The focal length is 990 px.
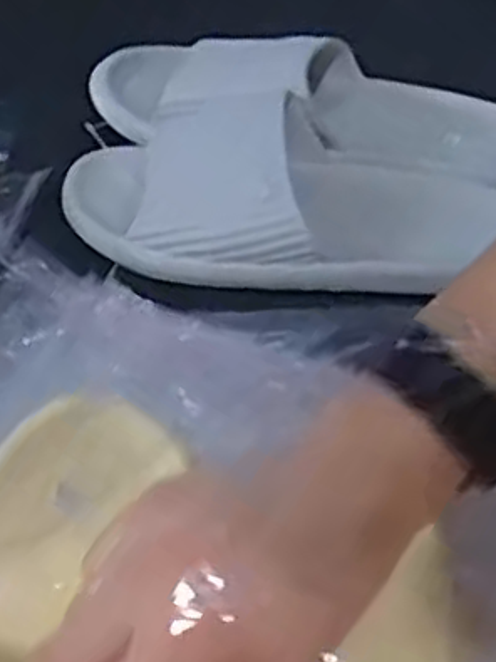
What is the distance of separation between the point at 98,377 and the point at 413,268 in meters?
0.21

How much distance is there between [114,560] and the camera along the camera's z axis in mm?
312

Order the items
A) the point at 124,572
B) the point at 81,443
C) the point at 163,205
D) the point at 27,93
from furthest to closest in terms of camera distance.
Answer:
the point at 27,93 → the point at 163,205 → the point at 81,443 → the point at 124,572

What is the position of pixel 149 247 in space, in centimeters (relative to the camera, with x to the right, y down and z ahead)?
(-5.4, -4.5, 53.8)

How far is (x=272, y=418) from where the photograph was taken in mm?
406

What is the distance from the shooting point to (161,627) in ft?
1.00

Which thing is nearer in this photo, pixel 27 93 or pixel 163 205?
pixel 163 205

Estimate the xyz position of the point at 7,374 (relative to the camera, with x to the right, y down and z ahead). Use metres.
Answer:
(-0.101, 0.018, 0.412)

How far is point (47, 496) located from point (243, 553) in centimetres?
9.3

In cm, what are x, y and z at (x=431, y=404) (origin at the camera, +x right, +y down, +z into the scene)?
(5.6, 2.3, 30.9)

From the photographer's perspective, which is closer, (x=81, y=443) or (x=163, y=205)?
(x=81, y=443)

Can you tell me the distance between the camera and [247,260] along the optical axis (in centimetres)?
53.7

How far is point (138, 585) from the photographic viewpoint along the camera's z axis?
12.17 inches

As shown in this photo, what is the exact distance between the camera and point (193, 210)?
52.8 cm

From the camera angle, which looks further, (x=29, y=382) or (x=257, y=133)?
(x=257, y=133)

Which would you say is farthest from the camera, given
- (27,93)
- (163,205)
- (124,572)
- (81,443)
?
(27,93)

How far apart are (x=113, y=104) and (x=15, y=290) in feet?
0.72

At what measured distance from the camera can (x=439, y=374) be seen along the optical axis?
0.994 ft

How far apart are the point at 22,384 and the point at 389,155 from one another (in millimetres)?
306

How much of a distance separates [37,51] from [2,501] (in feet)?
2.51

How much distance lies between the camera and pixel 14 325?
42.6cm

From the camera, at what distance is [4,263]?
1.442 ft

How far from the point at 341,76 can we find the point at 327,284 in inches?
8.08
